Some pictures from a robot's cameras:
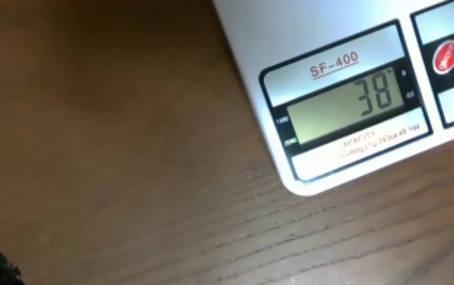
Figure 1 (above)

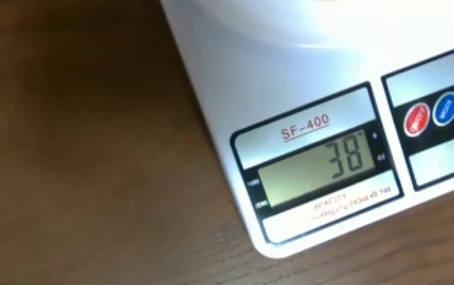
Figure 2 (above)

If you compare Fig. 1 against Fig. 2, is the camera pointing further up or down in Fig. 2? up
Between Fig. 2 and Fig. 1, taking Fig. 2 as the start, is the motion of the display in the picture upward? yes
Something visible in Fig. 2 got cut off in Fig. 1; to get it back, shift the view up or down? up
